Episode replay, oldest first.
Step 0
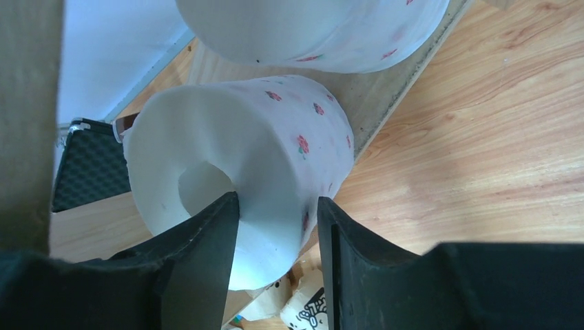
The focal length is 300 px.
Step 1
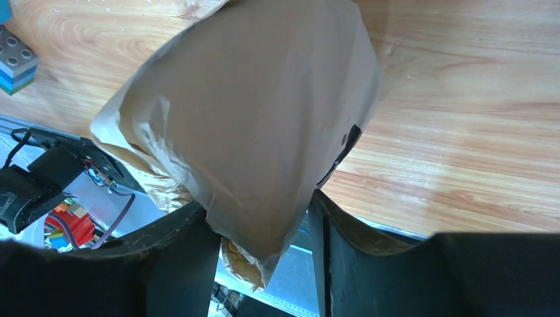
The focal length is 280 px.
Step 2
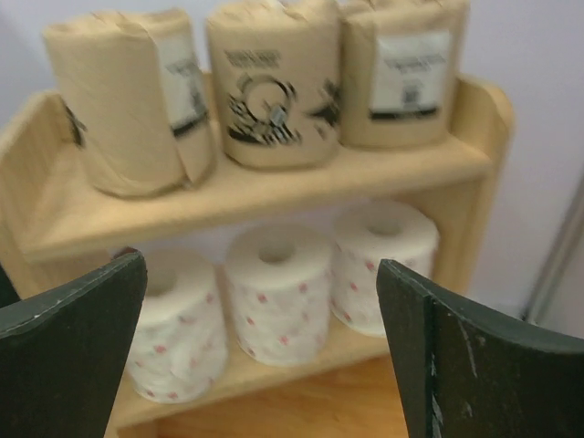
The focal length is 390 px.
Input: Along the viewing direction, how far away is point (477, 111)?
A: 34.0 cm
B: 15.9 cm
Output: A
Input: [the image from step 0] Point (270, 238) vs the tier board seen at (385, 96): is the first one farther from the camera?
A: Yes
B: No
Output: B
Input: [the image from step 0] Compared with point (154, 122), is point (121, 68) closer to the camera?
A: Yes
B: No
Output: B
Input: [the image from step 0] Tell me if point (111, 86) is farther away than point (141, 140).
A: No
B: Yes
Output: B
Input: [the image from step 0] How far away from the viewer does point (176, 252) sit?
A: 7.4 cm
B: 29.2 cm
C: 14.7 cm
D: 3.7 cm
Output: A
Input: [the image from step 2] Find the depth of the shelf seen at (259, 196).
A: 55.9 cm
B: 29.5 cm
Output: B
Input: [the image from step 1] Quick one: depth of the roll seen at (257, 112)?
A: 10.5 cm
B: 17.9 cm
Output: A
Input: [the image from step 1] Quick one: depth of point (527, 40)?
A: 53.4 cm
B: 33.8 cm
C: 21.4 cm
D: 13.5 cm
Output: D
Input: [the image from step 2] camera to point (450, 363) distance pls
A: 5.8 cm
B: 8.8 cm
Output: B
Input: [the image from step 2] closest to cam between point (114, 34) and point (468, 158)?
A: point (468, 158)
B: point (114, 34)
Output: B
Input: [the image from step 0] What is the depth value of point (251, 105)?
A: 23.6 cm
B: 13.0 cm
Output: B
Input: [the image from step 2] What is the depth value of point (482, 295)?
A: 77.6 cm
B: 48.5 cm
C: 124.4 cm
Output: A
